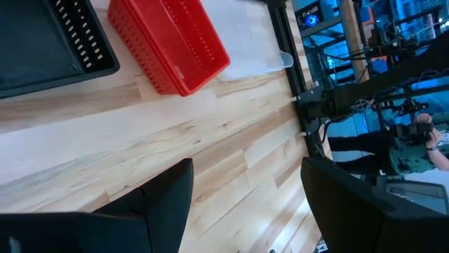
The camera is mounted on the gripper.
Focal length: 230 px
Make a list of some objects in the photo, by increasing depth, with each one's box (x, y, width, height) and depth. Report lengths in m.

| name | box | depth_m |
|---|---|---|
| black plastic crate | [0, 0, 119, 98] | 0.242 |
| red plastic basket | [108, 0, 121, 96] | 0.366 |

